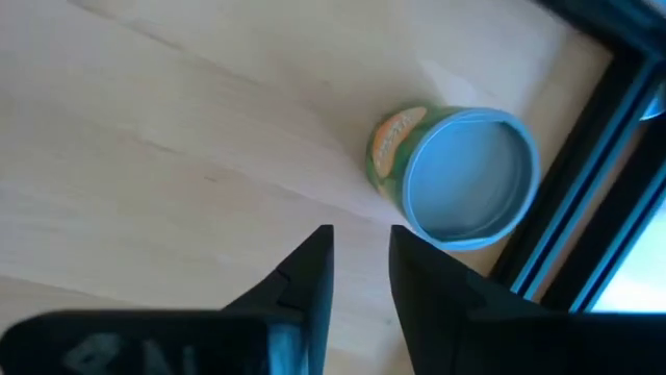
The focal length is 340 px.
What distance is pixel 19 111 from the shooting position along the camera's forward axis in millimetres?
158

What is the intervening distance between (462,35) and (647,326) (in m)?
0.186

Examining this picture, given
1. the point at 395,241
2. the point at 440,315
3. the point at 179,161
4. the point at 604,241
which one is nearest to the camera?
the point at 440,315

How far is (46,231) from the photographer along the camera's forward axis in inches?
6.84

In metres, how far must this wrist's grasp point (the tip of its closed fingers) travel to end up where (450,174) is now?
0.065

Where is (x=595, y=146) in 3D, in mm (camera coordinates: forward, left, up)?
(203, -161, 23)

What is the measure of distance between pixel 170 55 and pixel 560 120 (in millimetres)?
230

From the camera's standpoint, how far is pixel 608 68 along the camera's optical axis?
20.6 centimetres

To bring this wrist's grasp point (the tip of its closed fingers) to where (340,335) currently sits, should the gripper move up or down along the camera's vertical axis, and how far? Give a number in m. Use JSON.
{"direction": "down", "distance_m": 0.082}

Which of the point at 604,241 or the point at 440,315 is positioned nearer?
the point at 440,315

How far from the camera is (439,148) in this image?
5.88 inches

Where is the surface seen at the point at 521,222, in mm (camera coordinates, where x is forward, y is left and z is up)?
(224, -127, -25)

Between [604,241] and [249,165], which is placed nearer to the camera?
[249,165]

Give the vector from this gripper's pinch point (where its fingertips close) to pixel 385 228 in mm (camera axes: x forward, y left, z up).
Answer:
(100, -23, -9)

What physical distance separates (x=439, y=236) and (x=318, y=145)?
0.080 meters

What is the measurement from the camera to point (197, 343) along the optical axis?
0.034 meters

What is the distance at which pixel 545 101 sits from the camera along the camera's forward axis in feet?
0.678

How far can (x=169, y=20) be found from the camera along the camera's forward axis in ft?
0.523

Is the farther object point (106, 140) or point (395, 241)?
point (106, 140)

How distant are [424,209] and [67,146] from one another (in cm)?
17.7

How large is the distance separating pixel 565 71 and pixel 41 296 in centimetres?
32.8

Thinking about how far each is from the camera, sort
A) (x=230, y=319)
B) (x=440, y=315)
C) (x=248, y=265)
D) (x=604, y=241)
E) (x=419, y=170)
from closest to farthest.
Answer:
(x=230, y=319)
(x=440, y=315)
(x=419, y=170)
(x=248, y=265)
(x=604, y=241)

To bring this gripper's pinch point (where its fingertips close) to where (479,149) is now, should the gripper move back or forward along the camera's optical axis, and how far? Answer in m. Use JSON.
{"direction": "forward", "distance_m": 0.041}

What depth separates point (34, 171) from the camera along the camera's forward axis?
0.166 m

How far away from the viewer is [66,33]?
15.3cm

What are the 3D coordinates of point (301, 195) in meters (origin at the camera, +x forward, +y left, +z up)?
(0.194, 0.018, -0.006)

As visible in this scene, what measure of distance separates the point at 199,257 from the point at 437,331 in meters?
0.153
